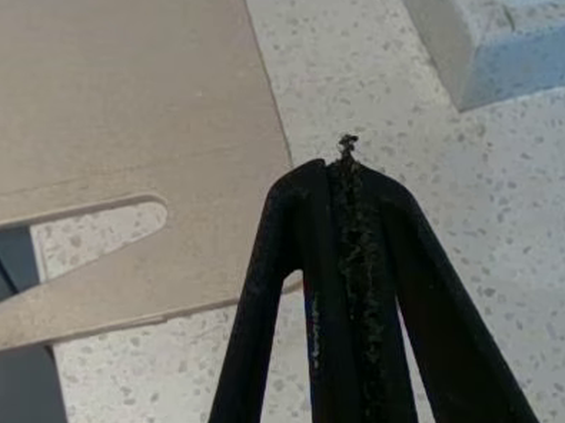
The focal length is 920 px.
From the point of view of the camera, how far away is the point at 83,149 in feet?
1.106

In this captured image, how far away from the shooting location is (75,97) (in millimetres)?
347

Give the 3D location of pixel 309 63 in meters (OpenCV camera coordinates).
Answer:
(0.010, -0.057, 0.359)

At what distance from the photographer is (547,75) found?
34.4cm

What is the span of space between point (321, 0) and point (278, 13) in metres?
0.018

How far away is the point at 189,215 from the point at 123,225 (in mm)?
24

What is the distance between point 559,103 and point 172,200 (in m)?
0.149

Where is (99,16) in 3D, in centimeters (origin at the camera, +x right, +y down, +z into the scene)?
(-7.3, -7.8, 36.6)

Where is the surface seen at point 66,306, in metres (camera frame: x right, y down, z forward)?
(-0.073, 0.032, 0.308)

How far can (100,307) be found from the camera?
0.308 m

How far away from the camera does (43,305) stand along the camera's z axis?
309 millimetres

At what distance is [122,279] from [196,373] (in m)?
0.042

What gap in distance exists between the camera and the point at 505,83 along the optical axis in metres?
0.340

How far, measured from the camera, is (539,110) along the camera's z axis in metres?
0.347

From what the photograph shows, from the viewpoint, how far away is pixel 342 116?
0.347 metres

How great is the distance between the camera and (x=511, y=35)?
0.320 meters
